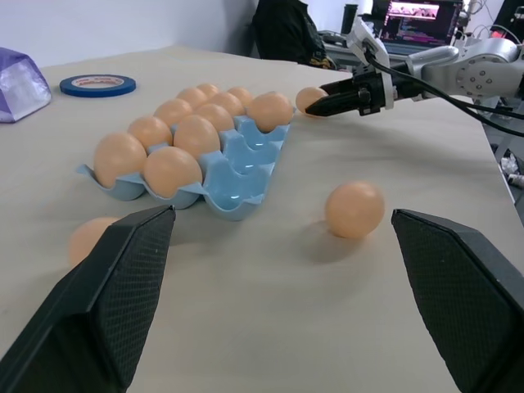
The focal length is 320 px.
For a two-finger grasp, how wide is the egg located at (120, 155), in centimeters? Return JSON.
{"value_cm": 4}
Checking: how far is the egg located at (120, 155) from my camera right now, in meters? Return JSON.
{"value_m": 0.24}
